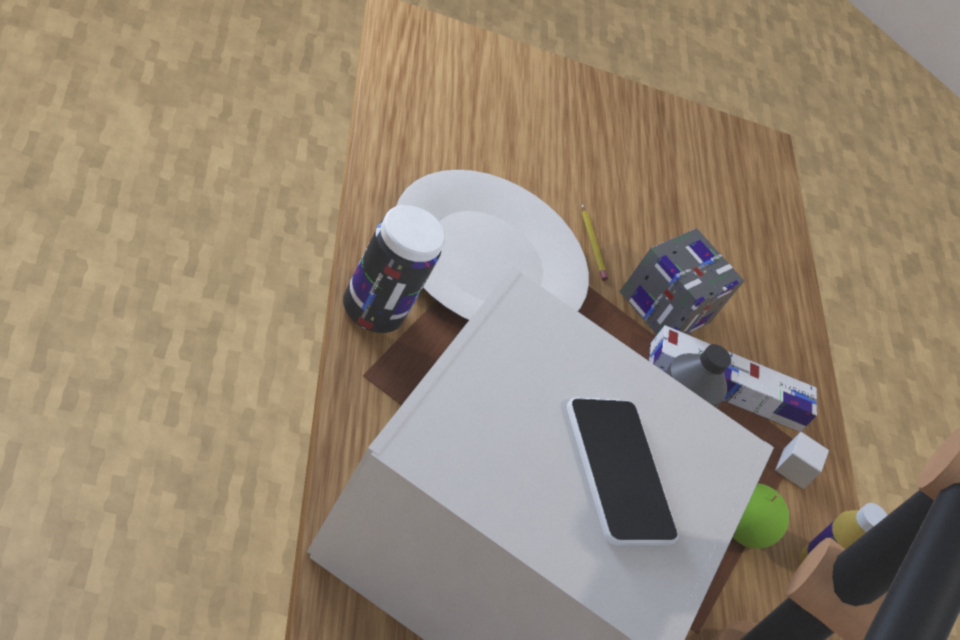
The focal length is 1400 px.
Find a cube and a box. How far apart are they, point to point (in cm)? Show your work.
Cube: pixel (802, 460), depth ≈ 156.4 cm
Box: pixel (681, 284), depth ≈ 160.1 cm
Offset across the image ≈ 23.6 cm
Depth offset = 160.1 - 156.4 = 3.7 cm
Distance = √(offset across the image² + depth offset²) = √(23.6² + 3.7²) = 23.9 cm
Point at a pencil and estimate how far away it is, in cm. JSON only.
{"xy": [594, 244], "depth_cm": 170.3}
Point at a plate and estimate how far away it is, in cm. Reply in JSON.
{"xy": [495, 239], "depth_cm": 164.3}
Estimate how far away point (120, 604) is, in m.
2.207
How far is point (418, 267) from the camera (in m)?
1.408
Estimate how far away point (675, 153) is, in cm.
189.5
